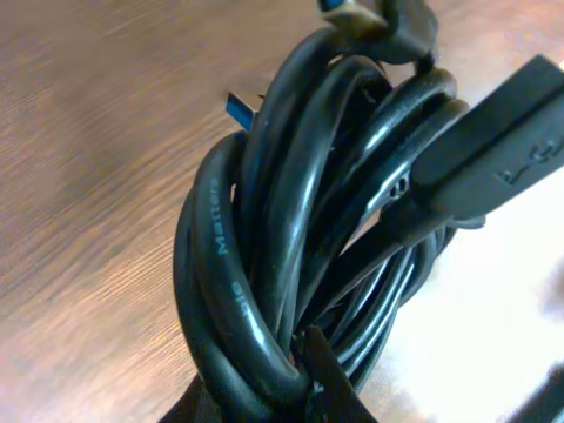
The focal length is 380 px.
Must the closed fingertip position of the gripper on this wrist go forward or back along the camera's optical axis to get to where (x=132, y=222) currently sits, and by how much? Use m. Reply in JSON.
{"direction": "forward", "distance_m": 0.130}

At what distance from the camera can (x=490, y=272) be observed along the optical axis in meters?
0.318

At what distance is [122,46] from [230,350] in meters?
0.209

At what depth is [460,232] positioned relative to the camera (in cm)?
30.4

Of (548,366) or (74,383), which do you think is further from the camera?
(548,366)

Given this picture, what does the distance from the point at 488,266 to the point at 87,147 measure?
12.23 inches

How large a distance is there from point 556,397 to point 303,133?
0.404 m

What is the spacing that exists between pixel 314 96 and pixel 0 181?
0.655 feet

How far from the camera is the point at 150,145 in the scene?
0.226 meters

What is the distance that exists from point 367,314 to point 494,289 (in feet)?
0.804

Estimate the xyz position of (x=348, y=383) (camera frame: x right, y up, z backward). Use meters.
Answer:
(0.012, -0.030, -0.066)

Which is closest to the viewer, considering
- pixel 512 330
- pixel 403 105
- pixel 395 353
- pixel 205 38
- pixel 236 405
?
pixel 236 405

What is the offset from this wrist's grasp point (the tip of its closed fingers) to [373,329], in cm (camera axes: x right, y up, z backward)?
(3.2, -0.6, -3.4)

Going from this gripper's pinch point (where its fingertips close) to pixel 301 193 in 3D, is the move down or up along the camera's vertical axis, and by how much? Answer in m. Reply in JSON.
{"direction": "up", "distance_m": 0.038}

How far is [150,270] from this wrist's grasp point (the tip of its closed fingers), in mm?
156

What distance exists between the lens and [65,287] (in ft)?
0.708

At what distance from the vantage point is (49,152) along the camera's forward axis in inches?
8.26

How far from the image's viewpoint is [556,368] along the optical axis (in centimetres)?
35.1

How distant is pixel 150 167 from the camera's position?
22.7 cm

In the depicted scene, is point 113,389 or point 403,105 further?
point 113,389

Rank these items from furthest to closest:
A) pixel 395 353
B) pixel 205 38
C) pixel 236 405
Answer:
pixel 395 353
pixel 205 38
pixel 236 405

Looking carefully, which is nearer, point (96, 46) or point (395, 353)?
point (96, 46)

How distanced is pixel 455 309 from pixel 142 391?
24.0 centimetres

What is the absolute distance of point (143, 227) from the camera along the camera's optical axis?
228 mm

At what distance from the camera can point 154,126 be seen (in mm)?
227

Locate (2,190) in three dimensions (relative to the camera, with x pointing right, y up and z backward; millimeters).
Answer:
(-151, 11, -204)

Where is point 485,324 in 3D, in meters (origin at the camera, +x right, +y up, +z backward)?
(0.171, -0.095, -0.319)
